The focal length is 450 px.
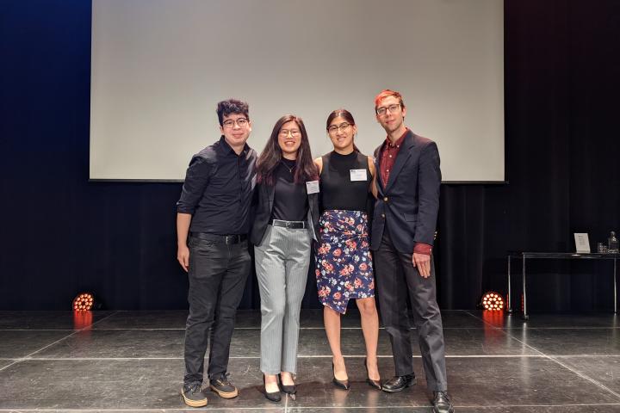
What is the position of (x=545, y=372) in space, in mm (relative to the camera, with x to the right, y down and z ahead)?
(1348, 954, 2580)

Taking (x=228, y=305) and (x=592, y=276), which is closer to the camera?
(x=228, y=305)

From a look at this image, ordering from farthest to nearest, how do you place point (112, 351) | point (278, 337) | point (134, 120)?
1. point (134, 120)
2. point (112, 351)
3. point (278, 337)

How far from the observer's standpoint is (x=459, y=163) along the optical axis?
14.6 ft

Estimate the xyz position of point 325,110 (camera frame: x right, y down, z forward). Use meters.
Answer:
(0.16, -0.94, 4.42)

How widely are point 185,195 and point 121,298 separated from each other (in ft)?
9.71

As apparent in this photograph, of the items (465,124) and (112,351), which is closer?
(112,351)

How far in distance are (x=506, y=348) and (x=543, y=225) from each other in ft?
6.71

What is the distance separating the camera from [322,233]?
2.27m

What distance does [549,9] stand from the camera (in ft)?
15.5

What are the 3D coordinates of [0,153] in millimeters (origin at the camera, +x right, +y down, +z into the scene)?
(-3183, -544, 4633)

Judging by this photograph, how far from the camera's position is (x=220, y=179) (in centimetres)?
217

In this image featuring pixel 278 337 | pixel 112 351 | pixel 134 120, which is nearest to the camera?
pixel 278 337

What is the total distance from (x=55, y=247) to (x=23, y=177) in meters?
0.80

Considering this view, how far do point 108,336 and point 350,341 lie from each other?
185cm

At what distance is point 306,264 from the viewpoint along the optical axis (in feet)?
7.30

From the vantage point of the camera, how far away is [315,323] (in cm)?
395

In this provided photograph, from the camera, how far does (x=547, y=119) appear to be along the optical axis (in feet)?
15.5

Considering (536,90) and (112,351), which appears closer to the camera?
(112,351)

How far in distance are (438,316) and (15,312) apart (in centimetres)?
436

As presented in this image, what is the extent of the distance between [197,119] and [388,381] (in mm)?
3108

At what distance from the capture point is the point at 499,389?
7.59ft

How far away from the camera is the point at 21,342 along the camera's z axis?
3303mm
